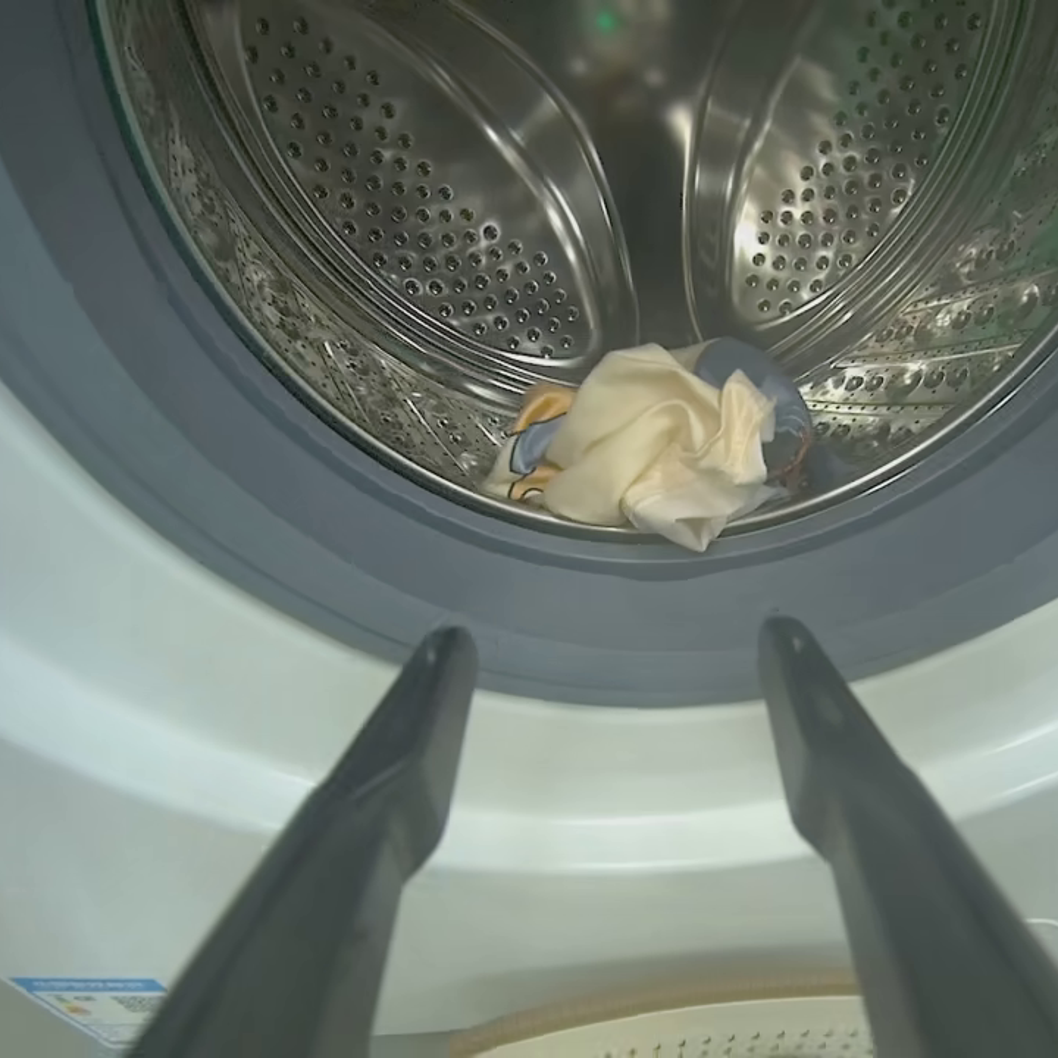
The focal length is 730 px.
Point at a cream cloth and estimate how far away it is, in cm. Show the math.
Pixel: (660, 435)
Opposite edges: (618, 524), (673, 356)
Span in the image = √((673 − 618)² + (524 − 356)²) = 177 px
Real span ≈ 6.6 cm
Distance = focal length × real span / span in the image = 730 × 6.6 / 177 = 27.2 cm
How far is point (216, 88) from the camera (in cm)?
42.9
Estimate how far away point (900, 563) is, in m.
0.251
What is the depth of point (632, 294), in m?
0.524
